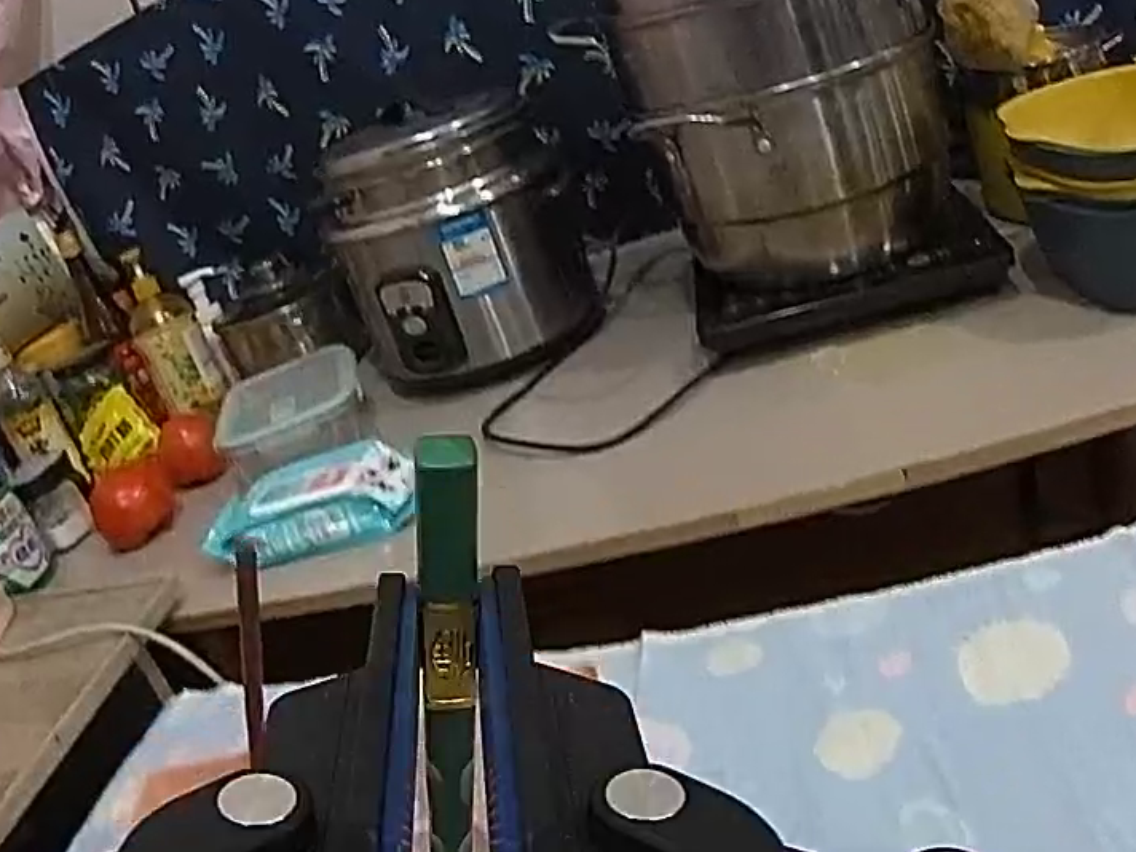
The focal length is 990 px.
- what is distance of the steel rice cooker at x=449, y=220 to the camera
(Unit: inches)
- Roughly 36.1 in
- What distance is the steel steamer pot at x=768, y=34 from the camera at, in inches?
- Roughly 27.7 in
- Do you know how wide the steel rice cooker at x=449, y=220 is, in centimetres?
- Roughly 23.7 cm
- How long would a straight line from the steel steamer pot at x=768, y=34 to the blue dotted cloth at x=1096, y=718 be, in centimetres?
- Roughly 53.7 cm
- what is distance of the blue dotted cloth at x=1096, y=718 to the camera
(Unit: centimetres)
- Roughly 37.1 cm
